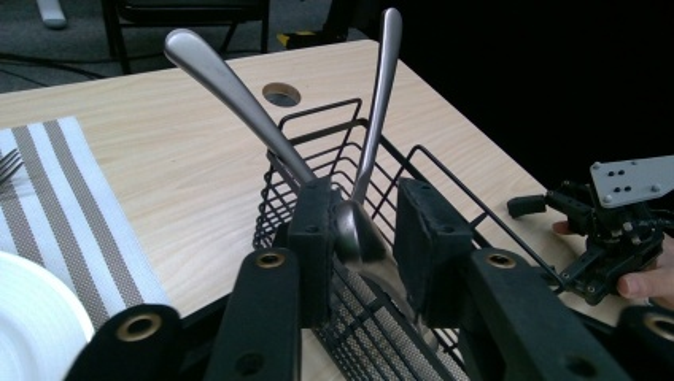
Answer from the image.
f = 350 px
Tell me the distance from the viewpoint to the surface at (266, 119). approx. 183 millimeters
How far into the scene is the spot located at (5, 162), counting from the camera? approx. 266 millimeters
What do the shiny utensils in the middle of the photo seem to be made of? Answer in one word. Metal
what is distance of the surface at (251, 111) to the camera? approx. 178 millimeters
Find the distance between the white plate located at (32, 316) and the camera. approx. 202 millimeters
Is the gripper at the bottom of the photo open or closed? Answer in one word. Open
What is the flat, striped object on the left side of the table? It is a placemat.
